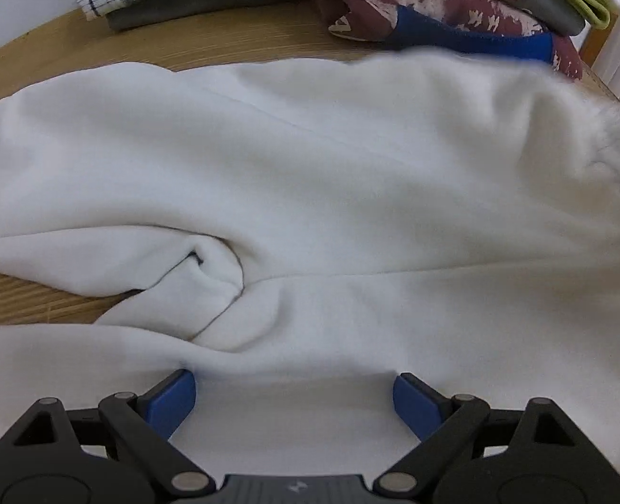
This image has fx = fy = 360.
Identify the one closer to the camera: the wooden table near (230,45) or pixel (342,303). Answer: Pixel (342,303)
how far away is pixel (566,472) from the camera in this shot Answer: 4.6 cm
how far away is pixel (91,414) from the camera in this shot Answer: 8.1 cm
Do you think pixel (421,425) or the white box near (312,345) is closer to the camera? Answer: I can't spot any white box.
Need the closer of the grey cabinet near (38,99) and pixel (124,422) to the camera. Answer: I can't see the grey cabinet here.
